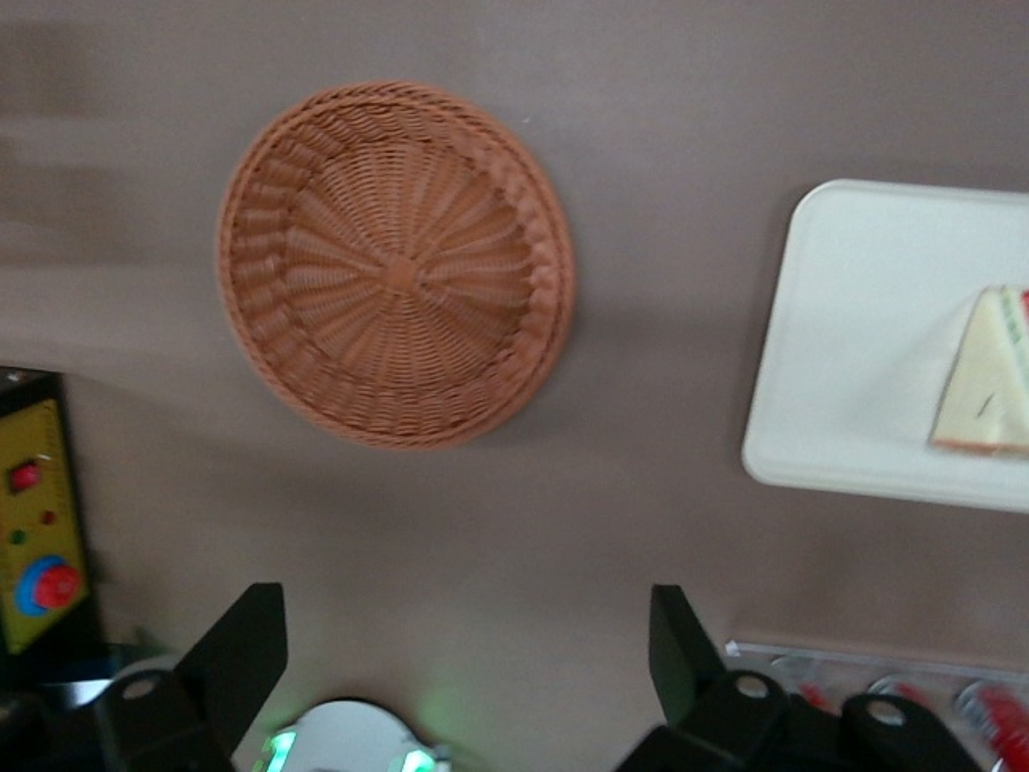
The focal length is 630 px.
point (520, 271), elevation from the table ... 16 millimeters
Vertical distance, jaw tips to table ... 409 millimeters
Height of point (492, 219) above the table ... 17 millimeters
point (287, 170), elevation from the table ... 34 millimeters
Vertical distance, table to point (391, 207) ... 23 millimeters
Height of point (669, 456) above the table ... 0 millimeters
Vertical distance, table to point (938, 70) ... 0 millimeters
